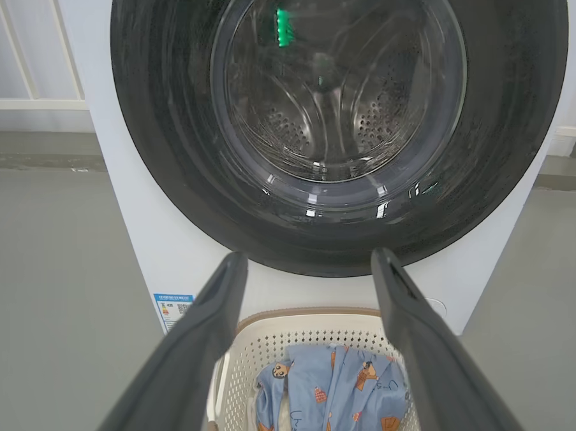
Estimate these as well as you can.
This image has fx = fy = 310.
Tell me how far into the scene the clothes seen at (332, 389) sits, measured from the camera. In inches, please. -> It's about 17.6 inches away.
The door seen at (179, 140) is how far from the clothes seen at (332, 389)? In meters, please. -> Just about 0.391 meters.
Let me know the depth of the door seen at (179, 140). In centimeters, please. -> About 37.5 centimeters from the camera.
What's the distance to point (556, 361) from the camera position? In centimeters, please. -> Roughly 55.7 centimeters from the viewpoint.
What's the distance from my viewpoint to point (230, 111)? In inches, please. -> Roughly 15.5 inches from the viewpoint.
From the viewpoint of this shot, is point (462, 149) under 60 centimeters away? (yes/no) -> yes
